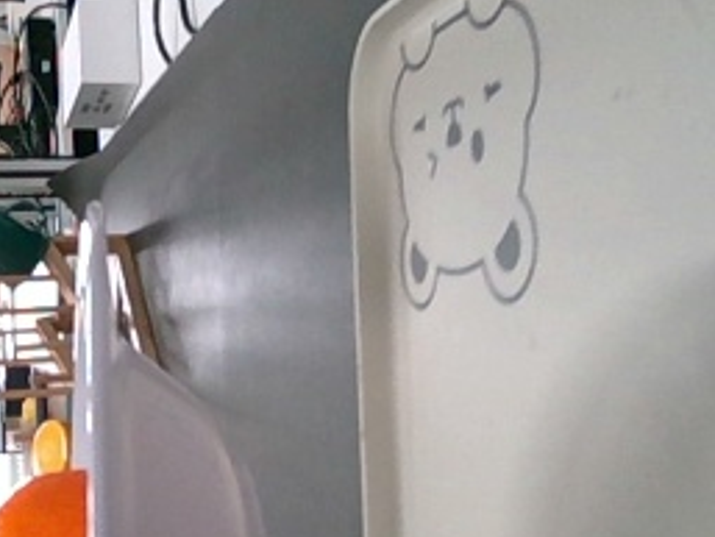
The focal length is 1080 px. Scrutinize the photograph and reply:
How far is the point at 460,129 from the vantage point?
1.217 feet

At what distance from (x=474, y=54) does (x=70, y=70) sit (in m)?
0.904

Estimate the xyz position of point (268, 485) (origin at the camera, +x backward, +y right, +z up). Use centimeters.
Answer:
(-61.6, -5.2, -12.5)

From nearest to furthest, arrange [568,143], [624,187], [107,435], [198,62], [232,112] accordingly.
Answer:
[107,435], [624,187], [568,143], [232,112], [198,62]

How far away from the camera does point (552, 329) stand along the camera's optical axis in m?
0.318

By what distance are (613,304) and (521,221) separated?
5.3 cm

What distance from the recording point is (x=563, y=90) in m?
0.311

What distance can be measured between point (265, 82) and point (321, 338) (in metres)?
0.166

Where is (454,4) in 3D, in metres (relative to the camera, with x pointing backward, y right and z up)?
(-0.373, 0.031, 0.088)

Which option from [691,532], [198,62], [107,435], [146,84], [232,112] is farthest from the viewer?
[146,84]

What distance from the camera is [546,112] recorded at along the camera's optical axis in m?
0.319

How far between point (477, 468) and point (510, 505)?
24 mm

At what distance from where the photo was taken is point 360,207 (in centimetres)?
44.2

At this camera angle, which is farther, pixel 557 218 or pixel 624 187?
pixel 557 218

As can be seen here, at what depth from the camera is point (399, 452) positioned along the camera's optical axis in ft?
1.400

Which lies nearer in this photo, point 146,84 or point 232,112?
point 232,112

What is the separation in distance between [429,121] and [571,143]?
96mm

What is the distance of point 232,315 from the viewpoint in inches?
27.12

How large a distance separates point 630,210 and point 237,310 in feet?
1.369

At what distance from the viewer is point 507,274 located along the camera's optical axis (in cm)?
34.1

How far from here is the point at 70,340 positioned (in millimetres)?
1090

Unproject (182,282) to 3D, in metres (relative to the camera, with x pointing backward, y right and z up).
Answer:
(-0.835, -0.138, -0.011)
